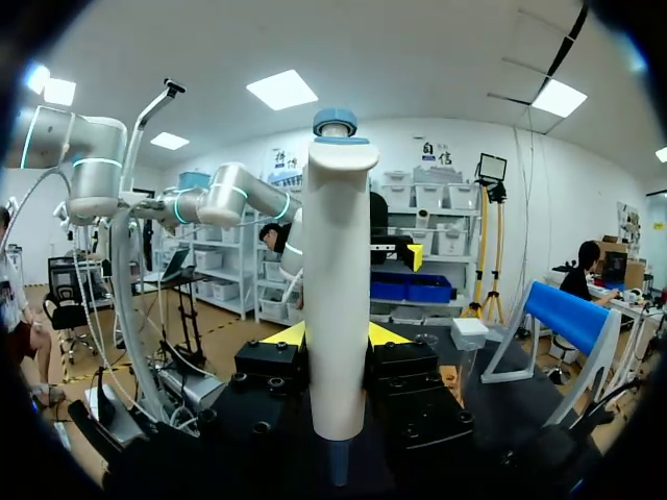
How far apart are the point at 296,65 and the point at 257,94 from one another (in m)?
0.618

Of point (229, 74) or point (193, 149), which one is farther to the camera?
point (193, 149)

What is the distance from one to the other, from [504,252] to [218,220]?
2714 millimetres

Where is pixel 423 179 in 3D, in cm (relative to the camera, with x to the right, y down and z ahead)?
(97.7, -72.9, 230.3)

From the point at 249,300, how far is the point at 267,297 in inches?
10.93

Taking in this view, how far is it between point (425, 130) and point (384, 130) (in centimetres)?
52.6

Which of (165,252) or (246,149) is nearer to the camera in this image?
(246,149)

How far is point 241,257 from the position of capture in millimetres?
2412

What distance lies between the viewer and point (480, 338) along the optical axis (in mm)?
545

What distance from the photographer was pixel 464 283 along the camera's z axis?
2183mm

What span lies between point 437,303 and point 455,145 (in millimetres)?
1842

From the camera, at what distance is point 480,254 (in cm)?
159.0

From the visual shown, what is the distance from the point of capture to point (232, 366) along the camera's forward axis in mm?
1490

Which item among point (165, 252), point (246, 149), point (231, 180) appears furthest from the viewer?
point (165, 252)

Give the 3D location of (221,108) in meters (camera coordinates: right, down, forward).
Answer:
(-1.471, -1.703, 2.109)

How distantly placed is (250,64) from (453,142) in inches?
93.37

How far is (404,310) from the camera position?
2.136m

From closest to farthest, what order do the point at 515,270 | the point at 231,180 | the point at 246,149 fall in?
the point at 231,180
the point at 515,270
the point at 246,149

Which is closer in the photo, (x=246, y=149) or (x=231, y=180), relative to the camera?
(x=231, y=180)

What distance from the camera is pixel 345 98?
2084 mm

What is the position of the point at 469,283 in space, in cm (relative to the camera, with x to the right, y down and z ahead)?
(143.2, 43.8, 206.1)

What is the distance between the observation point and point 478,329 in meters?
0.566

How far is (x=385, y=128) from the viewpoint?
244.9 centimetres
